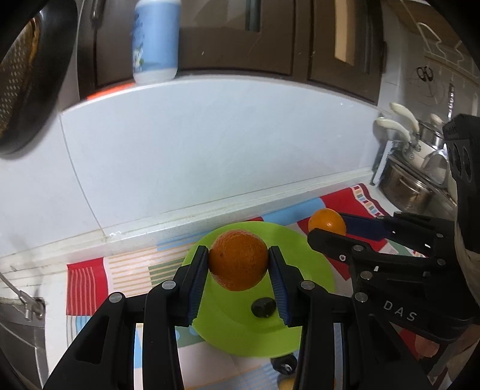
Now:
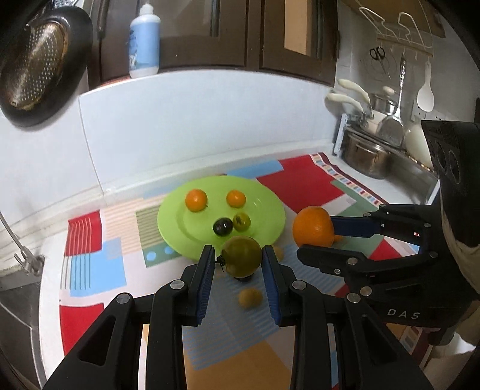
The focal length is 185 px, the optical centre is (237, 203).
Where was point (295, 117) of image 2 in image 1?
[343, 145]
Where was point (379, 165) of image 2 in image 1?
[418, 203]
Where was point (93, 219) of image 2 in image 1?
[96, 269]
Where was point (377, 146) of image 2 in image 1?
[419, 182]
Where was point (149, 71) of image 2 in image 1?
[162, 74]
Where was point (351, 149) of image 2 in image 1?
[392, 182]
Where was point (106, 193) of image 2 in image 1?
[110, 239]
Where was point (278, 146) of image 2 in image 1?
[321, 179]
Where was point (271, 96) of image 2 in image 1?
[323, 120]
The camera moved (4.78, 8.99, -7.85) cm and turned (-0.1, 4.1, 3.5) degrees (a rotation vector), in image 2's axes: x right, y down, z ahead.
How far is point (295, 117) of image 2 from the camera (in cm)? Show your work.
Same point in image 1: (343, 145)
Lens distortion: too large to triangulate
Estimated depth ~ 44.9 cm
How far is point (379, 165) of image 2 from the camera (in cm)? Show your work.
Same point in image 1: (418, 203)
Lens distortion: too large to triangulate
Estimated depth ~ 45.7 cm
